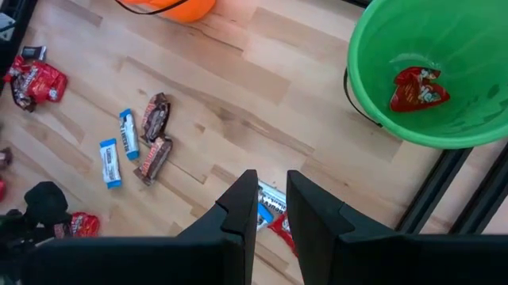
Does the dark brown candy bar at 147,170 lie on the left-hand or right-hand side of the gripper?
Left.
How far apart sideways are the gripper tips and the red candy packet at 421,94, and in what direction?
20.2 centimeters right.
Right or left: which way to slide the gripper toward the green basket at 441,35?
Right.
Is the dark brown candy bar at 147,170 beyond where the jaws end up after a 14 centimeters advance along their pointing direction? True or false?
True.
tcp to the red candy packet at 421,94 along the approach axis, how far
Approximately 23.0 centimeters.
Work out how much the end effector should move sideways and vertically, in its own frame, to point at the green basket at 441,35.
21.5 centimeters right, 6.7 centimeters up.
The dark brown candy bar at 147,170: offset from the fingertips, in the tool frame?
19.8 centimeters left, 15.5 centimeters down, 31.3 centimeters forward.
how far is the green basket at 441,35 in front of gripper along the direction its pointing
Approximately 23.6 centimeters.
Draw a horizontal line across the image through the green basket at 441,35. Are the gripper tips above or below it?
Below.
